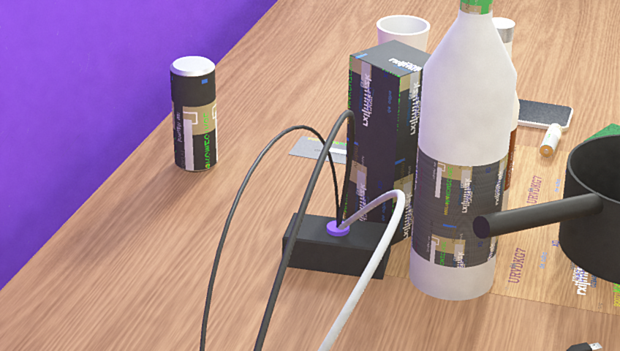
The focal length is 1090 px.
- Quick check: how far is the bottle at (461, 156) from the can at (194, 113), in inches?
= 15.3
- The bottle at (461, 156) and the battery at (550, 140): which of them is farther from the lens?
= battery
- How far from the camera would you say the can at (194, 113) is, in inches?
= 50.6
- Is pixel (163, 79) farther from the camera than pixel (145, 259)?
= yes
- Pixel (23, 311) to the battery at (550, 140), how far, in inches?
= 26.9
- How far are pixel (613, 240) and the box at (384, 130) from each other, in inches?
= 10.2
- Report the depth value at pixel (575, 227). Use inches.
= 45.2
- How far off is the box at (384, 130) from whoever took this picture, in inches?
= 44.6
